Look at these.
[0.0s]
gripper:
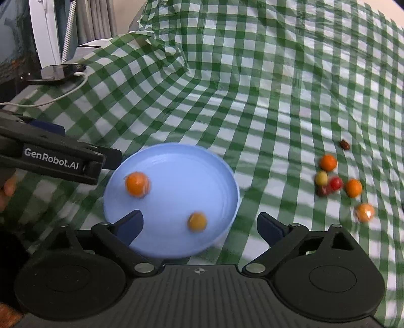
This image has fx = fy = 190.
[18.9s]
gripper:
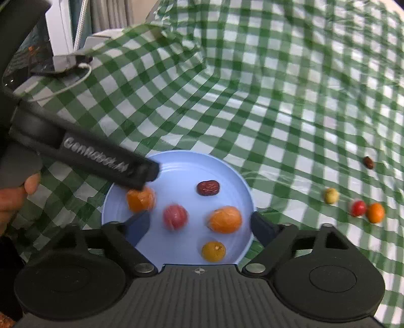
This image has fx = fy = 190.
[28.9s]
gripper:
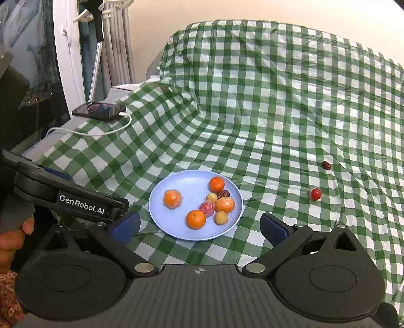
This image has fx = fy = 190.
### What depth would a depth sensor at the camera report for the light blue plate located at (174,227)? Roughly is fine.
14 inches

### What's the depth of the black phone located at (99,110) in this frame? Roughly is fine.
17 inches

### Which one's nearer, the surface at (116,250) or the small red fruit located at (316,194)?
the surface at (116,250)

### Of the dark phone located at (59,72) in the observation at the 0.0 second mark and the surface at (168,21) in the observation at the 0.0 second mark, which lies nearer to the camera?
the dark phone located at (59,72) in the observation at the 0.0 second mark

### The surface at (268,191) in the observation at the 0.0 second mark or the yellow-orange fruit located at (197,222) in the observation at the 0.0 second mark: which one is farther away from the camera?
the surface at (268,191) in the observation at the 0.0 second mark

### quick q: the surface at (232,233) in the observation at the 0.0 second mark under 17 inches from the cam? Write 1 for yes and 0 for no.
1

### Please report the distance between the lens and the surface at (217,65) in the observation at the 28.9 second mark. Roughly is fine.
25 inches

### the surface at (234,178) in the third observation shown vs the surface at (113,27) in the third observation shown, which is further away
the surface at (113,27) in the third observation shown

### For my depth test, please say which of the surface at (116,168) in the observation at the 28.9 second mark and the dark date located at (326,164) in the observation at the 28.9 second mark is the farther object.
the dark date located at (326,164) in the observation at the 28.9 second mark

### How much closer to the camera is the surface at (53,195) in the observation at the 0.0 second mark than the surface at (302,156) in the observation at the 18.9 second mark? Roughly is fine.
4 inches

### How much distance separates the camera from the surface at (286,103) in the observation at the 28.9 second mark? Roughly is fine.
24 inches

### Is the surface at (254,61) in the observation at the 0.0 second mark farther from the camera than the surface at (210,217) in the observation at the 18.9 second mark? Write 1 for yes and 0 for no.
1

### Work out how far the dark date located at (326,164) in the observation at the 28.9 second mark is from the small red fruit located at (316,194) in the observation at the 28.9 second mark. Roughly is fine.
6 inches

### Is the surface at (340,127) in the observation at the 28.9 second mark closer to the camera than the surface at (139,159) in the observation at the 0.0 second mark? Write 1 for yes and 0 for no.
0

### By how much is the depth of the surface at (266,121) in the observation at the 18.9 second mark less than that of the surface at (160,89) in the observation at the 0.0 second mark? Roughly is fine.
3 inches

